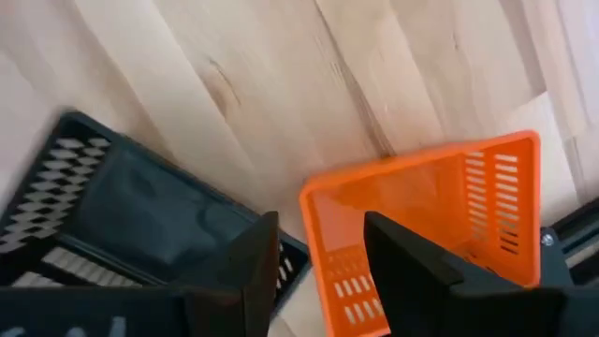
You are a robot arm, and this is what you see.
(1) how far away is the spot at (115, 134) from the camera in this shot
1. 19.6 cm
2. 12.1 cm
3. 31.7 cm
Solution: 1.
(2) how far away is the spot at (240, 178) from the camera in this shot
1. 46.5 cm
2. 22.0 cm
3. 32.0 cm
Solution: 2.
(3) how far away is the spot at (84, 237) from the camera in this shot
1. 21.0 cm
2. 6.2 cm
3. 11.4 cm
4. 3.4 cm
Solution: 1.
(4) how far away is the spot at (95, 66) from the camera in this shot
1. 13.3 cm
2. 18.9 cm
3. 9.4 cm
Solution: 2.
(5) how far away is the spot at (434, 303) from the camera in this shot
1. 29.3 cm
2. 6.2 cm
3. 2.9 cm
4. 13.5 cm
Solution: 2.
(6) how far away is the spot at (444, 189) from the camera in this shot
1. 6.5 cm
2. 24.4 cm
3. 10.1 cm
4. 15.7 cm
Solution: 2.
